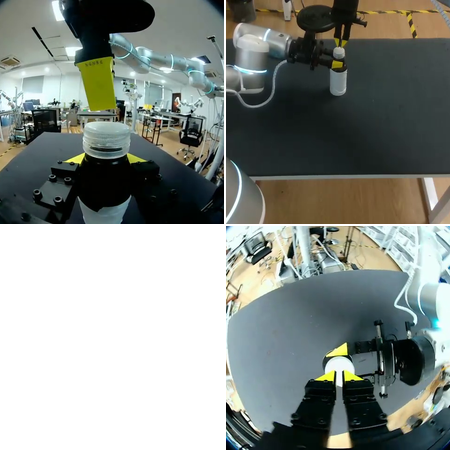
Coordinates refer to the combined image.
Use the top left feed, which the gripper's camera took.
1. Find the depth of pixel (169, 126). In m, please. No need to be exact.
4.4
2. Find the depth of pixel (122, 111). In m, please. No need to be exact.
4.1
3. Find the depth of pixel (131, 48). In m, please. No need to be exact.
0.4
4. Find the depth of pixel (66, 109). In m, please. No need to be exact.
3.6
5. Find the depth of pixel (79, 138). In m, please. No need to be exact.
0.6
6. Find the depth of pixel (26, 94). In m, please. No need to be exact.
3.6
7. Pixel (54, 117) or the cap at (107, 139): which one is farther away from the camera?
pixel (54, 117)
